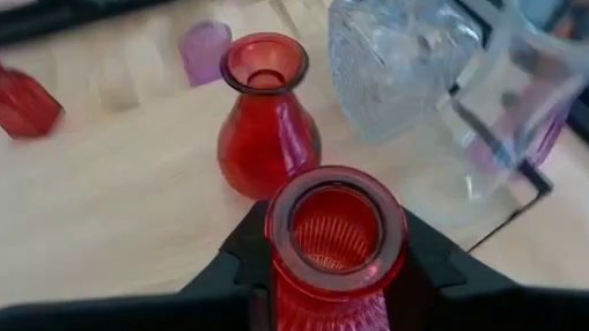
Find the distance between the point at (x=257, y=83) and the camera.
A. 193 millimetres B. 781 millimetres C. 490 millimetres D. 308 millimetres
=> A. 193 millimetres
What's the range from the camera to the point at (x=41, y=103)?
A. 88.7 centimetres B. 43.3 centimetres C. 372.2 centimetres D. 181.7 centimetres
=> B. 43.3 centimetres
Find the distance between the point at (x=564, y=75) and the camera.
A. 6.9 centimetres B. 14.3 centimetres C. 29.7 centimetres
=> B. 14.3 centimetres
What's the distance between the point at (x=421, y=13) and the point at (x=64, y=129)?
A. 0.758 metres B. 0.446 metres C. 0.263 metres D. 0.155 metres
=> B. 0.446 metres
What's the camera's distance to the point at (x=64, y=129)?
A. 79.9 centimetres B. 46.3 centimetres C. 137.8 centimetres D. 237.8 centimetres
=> B. 46.3 centimetres
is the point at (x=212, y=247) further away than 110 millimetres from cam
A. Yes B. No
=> A. Yes
